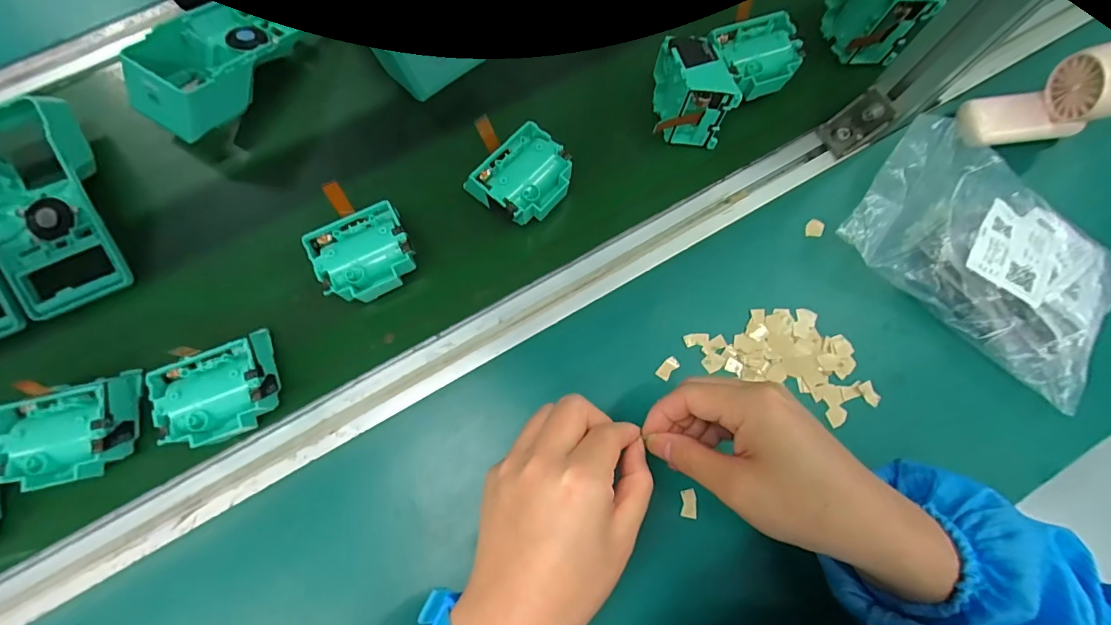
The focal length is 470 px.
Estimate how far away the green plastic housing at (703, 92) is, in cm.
40.6
